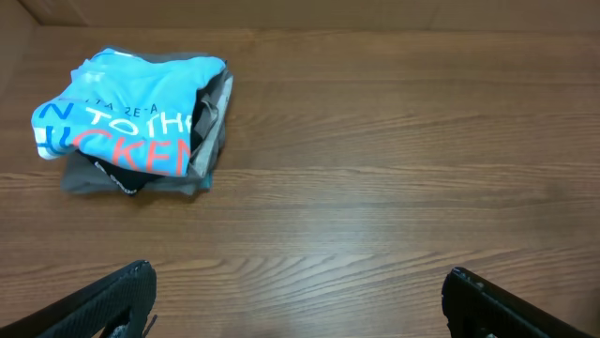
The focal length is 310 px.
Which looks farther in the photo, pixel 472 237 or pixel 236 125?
pixel 236 125

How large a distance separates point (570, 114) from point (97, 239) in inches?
37.99

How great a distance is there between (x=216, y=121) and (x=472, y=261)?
0.50 metres

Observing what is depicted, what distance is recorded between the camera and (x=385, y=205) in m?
0.55

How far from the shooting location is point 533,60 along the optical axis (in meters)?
0.72

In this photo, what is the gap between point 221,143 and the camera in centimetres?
54.4

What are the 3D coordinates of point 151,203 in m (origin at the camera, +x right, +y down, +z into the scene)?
(-0.259, 0.058, 0.524)

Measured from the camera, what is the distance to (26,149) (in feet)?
1.82

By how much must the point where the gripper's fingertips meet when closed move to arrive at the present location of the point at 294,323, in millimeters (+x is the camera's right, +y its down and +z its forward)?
(-8, 198, 363)

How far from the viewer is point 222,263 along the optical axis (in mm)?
489

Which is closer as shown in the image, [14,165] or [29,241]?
[29,241]

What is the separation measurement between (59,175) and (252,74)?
0.41 m

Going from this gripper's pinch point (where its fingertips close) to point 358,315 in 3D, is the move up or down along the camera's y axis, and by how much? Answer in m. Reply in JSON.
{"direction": "down", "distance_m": 0.191}

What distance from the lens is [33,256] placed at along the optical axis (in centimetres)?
47.7

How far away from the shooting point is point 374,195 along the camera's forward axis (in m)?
0.55

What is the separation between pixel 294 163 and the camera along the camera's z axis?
57.2cm

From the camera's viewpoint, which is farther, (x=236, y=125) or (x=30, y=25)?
(x=30, y=25)

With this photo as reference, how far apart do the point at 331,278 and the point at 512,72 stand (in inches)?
25.00

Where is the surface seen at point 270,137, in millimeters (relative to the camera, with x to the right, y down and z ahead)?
(-59, -63, 593)

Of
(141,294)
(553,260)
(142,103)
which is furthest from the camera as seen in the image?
(553,260)

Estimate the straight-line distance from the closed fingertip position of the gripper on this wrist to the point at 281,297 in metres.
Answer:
0.41

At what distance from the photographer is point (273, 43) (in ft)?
2.30

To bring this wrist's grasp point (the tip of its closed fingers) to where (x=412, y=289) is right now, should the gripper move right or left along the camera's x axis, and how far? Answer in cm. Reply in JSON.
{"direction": "right", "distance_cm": 18.1}

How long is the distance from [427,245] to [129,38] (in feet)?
2.48

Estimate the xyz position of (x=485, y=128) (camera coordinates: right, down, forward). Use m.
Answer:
(0.384, -0.087, 0.630)

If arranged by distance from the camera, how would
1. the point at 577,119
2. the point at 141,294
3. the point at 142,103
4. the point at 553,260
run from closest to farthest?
the point at 141,294 < the point at 142,103 < the point at 553,260 < the point at 577,119
